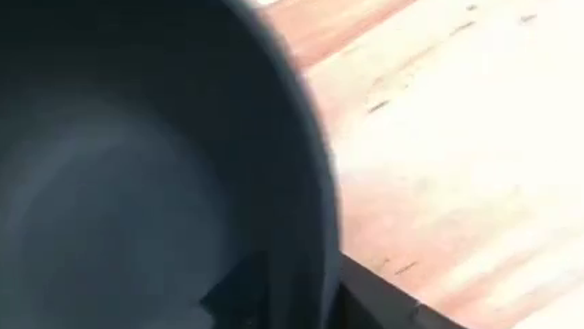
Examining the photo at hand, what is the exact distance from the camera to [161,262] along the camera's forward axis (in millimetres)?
148

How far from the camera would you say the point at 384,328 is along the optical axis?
66 millimetres

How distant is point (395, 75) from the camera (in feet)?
0.549

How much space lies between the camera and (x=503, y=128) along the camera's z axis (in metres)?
0.162

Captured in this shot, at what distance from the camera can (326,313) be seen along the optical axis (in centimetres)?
8.7

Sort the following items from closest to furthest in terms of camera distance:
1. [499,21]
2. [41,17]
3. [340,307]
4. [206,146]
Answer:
[340,307]
[41,17]
[206,146]
[499,21]

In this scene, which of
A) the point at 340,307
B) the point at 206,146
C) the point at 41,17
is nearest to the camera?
the point at 340,307

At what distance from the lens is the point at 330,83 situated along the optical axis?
0.167 metres

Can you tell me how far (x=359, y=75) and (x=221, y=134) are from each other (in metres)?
0.059

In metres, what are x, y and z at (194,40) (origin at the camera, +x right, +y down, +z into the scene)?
(-0.027, -0.034, 0.122)

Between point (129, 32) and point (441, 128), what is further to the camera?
point (441, 128)

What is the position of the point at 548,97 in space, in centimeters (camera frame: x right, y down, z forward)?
(8.9, -2.3, 16.4)

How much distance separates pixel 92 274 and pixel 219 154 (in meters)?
0.061

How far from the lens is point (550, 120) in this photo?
16.2 cm

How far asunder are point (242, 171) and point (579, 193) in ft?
0.372

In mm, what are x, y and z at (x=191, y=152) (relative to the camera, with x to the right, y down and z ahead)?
(-34, -4, 148)

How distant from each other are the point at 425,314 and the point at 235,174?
0.082 m

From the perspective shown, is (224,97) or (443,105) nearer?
(224,97)

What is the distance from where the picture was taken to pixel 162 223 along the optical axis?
150 millimetres

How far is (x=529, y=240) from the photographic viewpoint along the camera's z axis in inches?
6.03

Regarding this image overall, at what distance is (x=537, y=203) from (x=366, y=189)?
5.7cm

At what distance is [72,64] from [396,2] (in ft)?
0.385

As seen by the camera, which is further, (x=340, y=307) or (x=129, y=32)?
(x=129, y=32)
